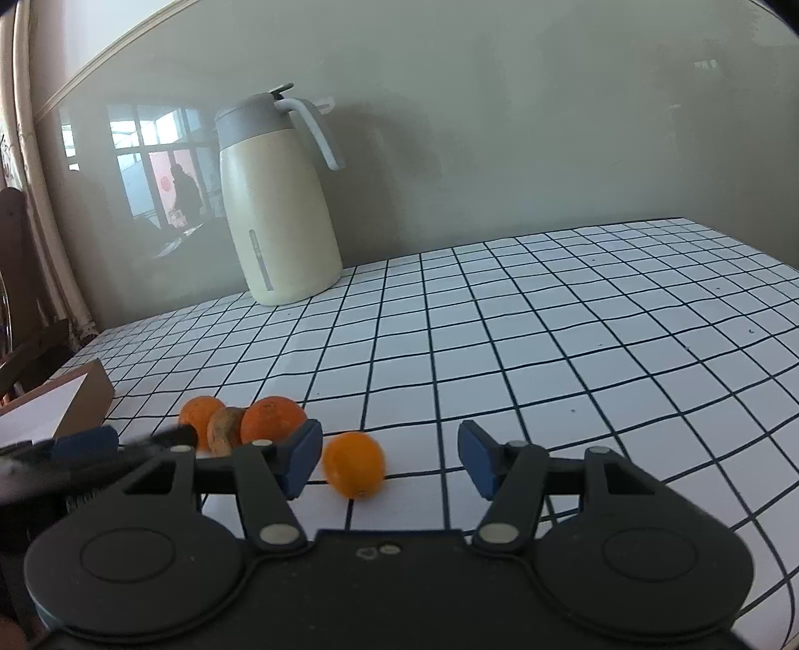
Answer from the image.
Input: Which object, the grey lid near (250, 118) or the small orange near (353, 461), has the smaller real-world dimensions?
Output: the small orange
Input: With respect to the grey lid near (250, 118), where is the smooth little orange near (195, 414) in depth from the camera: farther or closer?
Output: closer
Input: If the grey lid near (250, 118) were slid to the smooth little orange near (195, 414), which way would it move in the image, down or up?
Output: down
